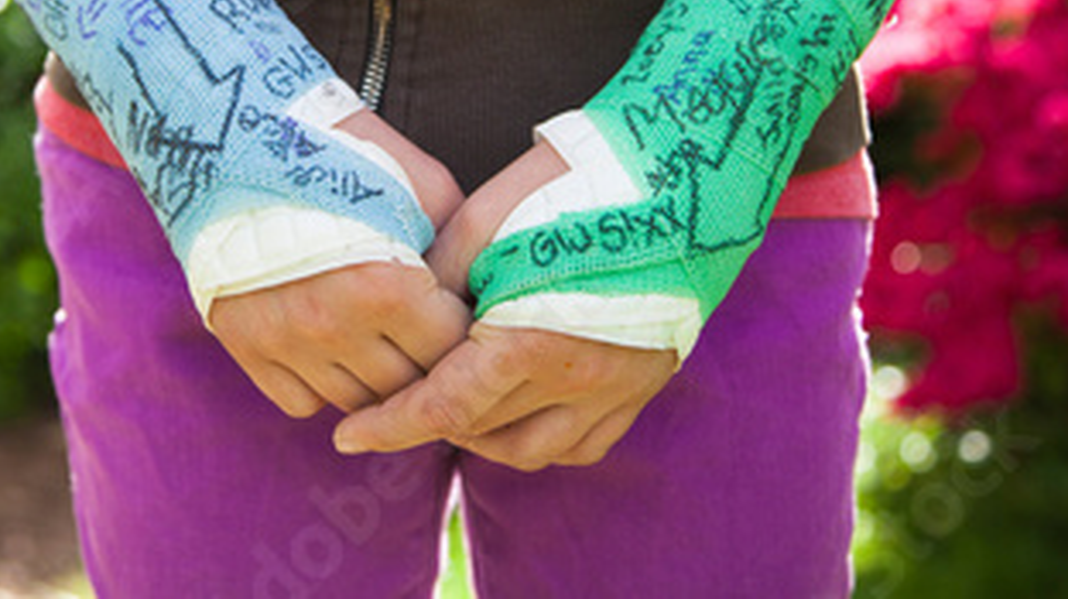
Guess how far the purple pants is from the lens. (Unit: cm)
about 76.0cm
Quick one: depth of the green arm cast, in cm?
about 68.8cm
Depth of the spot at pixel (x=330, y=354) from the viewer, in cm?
about 67.7cm
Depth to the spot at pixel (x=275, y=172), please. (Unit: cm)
about 67.2cm
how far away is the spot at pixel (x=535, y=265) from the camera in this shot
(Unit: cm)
about 66.4cm
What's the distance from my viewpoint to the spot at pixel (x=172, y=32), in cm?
about 69.4cm
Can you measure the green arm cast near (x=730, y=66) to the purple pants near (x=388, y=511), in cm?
about 19.5cm
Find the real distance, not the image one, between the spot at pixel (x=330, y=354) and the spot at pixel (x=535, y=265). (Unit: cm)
about 6.8cm
